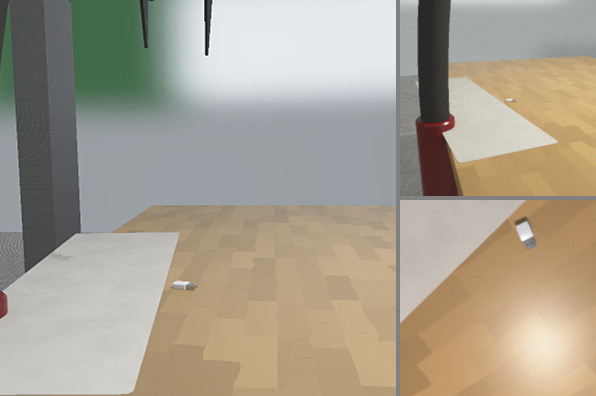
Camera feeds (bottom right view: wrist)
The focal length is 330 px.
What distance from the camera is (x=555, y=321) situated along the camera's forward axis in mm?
407

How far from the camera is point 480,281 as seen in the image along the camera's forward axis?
1.296 ft

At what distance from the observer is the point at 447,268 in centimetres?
39.2

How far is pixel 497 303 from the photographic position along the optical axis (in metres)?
0.403

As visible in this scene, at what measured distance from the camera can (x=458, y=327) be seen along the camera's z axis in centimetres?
41.7
